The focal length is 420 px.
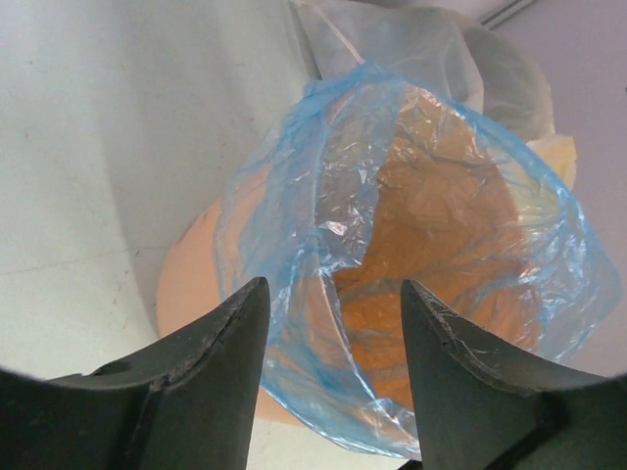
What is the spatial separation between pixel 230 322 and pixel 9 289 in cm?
29.8

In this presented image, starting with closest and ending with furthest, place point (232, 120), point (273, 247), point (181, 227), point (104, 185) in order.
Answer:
point (273, 247), point (104, 185), point (181, 227), point (232, 120)

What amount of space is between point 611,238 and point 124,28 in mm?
842

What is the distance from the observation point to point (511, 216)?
31.9cm

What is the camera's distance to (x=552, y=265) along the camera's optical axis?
0.312 m

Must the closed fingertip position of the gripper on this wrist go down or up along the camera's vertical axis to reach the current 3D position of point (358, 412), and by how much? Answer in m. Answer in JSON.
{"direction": "down", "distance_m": 0.064}

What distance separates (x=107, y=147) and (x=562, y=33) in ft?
2.699

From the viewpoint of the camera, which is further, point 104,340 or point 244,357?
point 104,340

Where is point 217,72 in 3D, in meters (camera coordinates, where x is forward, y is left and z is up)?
(0.488, 0.108, 0.185)

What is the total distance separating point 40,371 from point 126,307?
7.4cm

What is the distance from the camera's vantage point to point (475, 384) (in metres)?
0.063

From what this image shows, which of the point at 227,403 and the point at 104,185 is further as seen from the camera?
the point at 104,185

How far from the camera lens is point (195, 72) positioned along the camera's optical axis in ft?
1.536

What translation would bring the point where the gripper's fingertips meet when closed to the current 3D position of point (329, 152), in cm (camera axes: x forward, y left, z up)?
(6.6, -0.1, 6.1)

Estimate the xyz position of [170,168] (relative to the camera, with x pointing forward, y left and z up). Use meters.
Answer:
(0.423, 0.140, 0.065)

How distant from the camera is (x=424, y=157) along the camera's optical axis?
336mm

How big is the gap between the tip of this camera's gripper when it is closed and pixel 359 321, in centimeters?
22.5

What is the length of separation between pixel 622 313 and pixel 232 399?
0.900 meters

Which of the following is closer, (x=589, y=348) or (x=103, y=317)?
(x=103, y=317)

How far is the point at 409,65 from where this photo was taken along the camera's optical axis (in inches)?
20.99

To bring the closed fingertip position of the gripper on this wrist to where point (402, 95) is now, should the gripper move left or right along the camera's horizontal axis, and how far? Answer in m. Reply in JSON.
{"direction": "right", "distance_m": 0.050}

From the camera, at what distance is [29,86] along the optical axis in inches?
14.20

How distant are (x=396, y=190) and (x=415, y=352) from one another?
0.261 m

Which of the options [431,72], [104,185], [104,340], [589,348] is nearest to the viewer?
[104,340]

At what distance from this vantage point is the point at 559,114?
0.789 metres

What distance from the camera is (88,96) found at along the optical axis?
389mm

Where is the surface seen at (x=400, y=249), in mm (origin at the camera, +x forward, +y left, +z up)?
(372, -78, -13)
